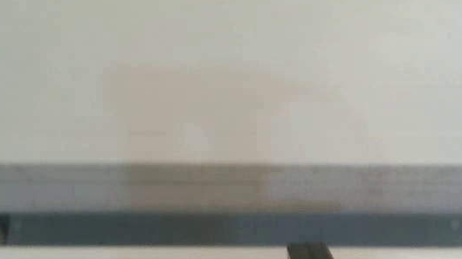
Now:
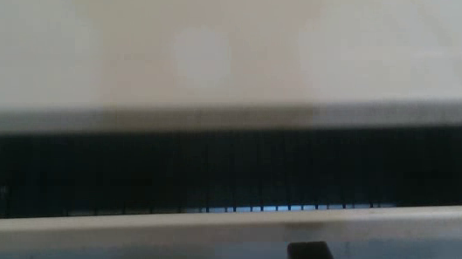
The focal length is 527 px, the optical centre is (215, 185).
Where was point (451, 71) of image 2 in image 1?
[367, 150]
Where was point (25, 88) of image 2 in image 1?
[92, 154]
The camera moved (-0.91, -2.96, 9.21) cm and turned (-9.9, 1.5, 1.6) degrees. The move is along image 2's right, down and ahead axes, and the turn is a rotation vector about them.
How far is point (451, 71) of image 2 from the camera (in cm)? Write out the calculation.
In image 1: (367, 150)
Lens distortion: small
With the camera's turn undone = (367, 150) rotated by (9.9, -1.5, -1.6) degrees = (354, 53)
Disparity in x = 354 - 451 = -97 px
Pixels from centre = 354 - 215 = 139 px
Depth = (focal length · move right - pixels from centre · move ahead) / disparity = (527 · (-0.91) - 139 · 9.21) / (-97) = (-479.57 - 1280.19) / (-97) = -1759.76 / (-97) = 18.1 cm
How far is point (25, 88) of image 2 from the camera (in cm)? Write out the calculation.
In image 1: (92, 154)
Lens distortion: small
With the camera's turn undone = (92, 154) rotated by (9.9, -1.5, -1.6) degrees = (72, 64)
Disparity in x = 72 - 25 = 47 px
Pixels from centre = 72 - 215 = -143 px
Depth = (focal length · move right - pixels from centre · move ahead) / disparity = (527 · (-0.91) - (-143) · 9.21) / 47 = (-479.57 - (-1317.03)) / 47 = 837.46 / 47 = 17.8 cm
